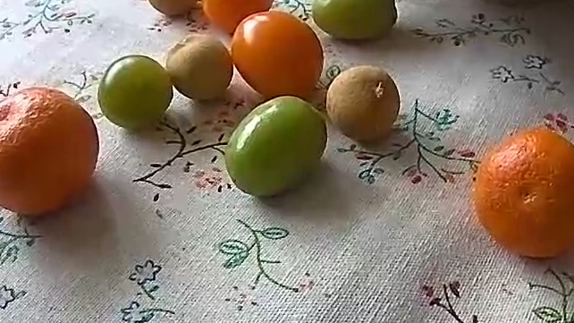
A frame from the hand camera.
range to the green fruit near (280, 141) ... 0.197 m
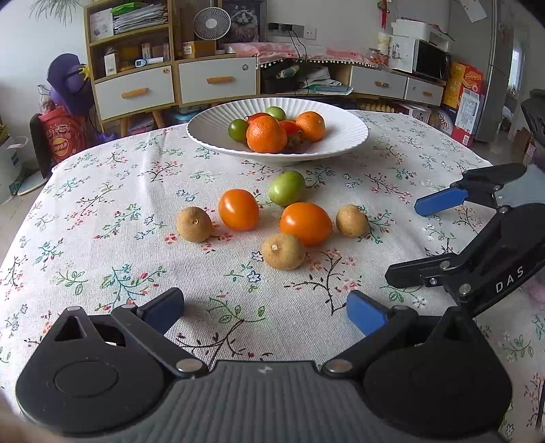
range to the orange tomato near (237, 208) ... 0.181 m
